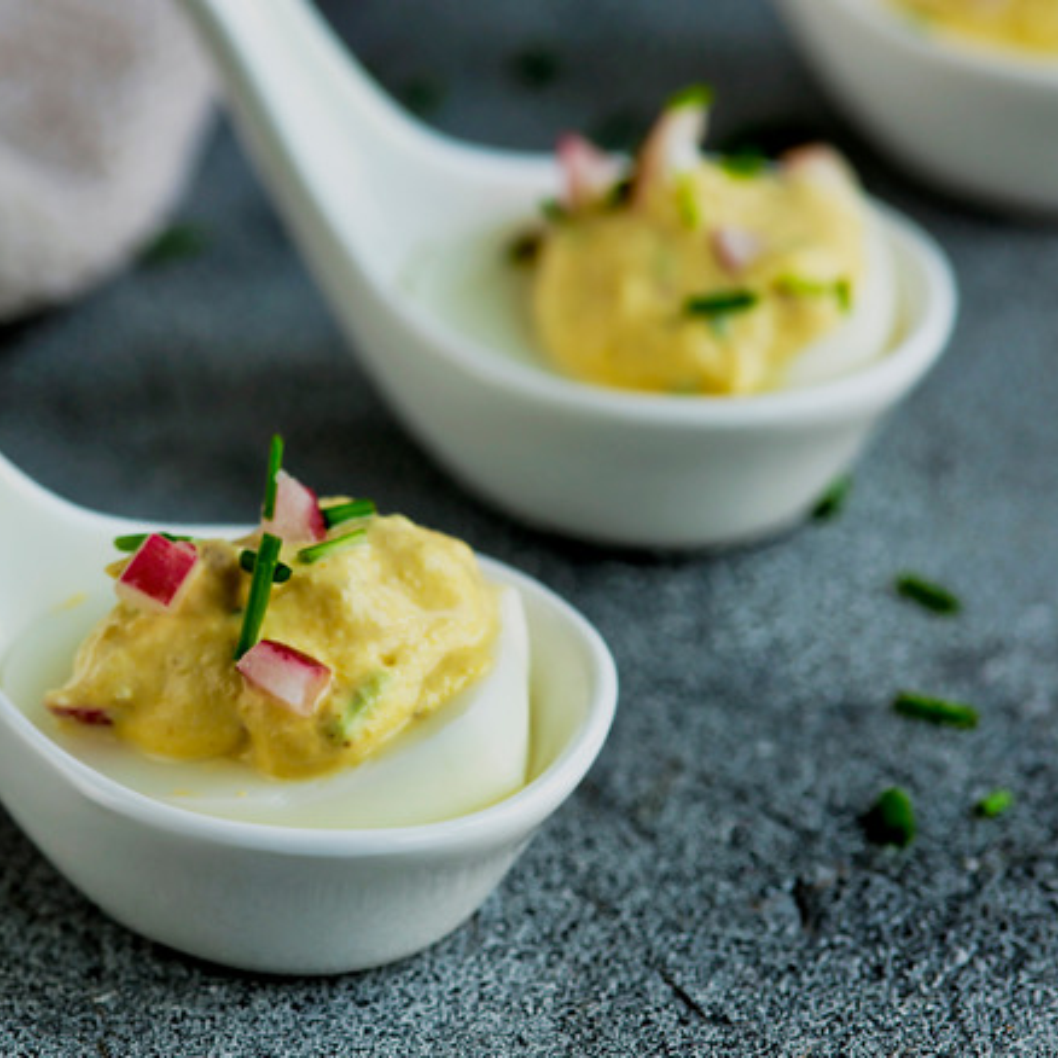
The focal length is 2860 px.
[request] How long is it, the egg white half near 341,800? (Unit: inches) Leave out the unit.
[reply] 2.1
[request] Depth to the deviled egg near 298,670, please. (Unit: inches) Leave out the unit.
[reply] 11.1
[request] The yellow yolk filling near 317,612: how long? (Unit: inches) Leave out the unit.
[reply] 1.8
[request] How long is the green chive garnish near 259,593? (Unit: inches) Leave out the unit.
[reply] 0.5
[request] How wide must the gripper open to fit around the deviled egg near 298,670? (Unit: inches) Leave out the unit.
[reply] 1.5
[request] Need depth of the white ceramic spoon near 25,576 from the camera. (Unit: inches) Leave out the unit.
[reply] 12.3
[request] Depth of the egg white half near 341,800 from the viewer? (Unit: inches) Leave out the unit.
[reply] 11.2
